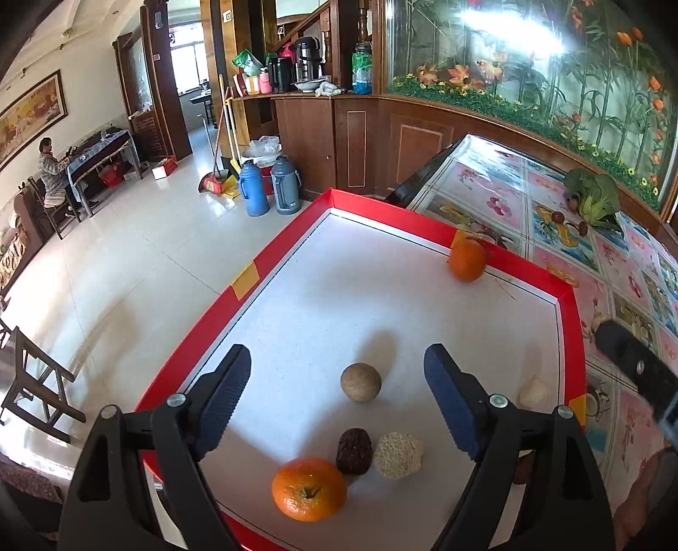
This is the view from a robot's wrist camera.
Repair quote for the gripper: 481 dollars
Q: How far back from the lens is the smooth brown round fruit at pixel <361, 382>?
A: 13.0 cm.
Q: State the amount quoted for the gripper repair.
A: The gripper repair was quoted at 481 dollars.
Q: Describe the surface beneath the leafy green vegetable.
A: A colorful, picture-patterned tabletop
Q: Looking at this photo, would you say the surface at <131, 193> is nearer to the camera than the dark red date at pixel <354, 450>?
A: No.
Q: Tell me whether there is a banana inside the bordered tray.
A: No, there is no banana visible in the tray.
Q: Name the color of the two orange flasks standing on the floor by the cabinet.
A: The flasks on the floor aren't orange; one is blue and the other is grayish blue.
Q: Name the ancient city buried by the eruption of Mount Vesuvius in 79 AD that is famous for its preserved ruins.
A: That city is Pompeii.
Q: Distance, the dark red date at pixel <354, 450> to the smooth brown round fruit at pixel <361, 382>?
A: 3.7 cm.
